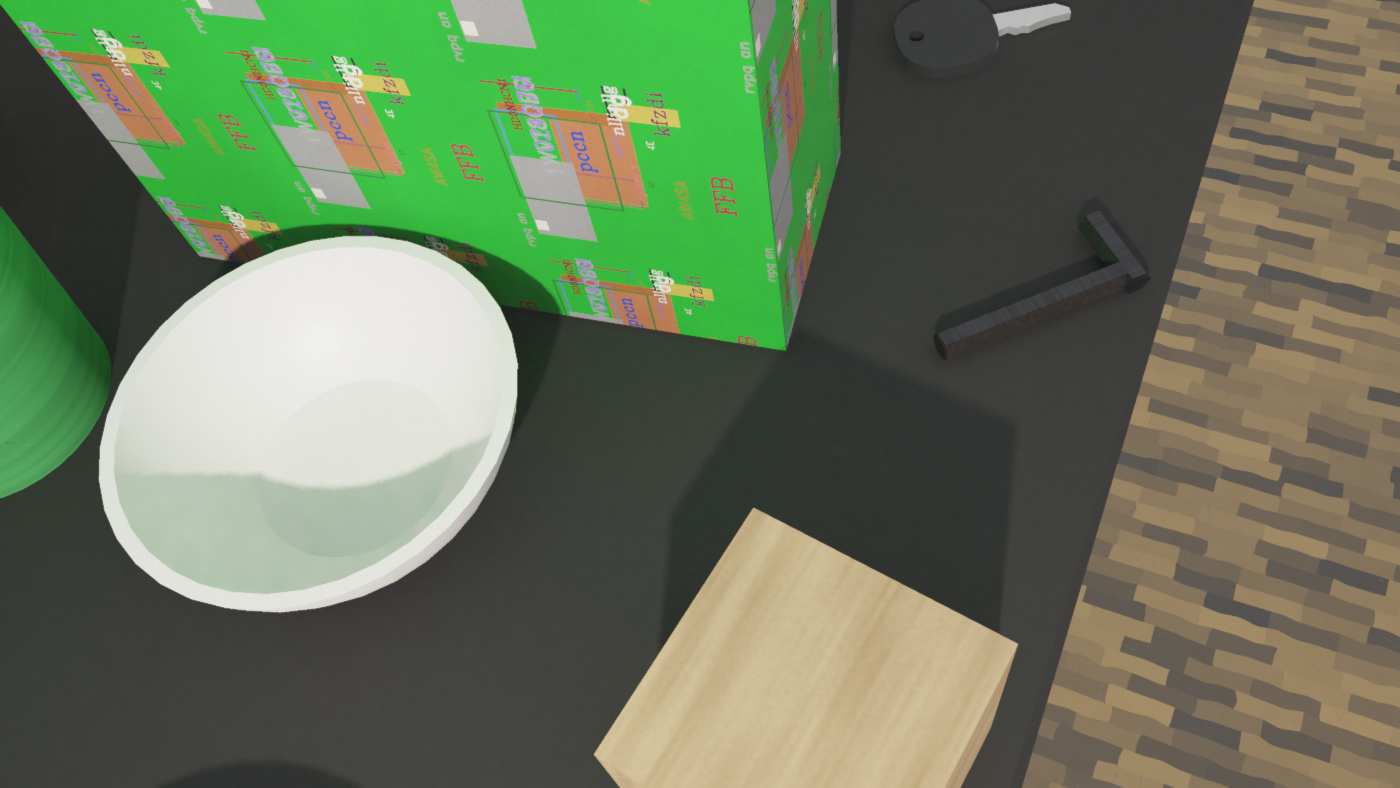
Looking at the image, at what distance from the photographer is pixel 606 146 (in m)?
0.22

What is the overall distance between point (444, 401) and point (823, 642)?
11.6cm

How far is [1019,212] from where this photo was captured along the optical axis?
274 millimetres

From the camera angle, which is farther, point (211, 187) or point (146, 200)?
point (146, 200)

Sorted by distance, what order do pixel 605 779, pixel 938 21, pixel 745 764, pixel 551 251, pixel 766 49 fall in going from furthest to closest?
1. pixel 938 21
2. pixel 551 251
3. pixel 605 779
4. pixel 766 49
5. pixel 745 764

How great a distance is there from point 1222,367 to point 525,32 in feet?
3.23

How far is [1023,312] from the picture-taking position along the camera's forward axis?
253mm

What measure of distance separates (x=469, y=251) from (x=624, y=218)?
0.146 ft

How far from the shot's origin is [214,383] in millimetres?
257

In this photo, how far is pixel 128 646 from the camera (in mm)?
245

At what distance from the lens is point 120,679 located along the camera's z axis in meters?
0.24

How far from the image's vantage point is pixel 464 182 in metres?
0.24

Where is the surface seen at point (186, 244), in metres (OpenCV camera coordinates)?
(-0.131, -0.038, 0.301)

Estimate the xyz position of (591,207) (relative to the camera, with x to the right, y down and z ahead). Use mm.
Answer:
(-22, -37, 234)

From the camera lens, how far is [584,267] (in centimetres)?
25.4

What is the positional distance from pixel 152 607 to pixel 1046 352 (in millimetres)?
198

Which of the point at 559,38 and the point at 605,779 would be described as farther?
the point at 605,779
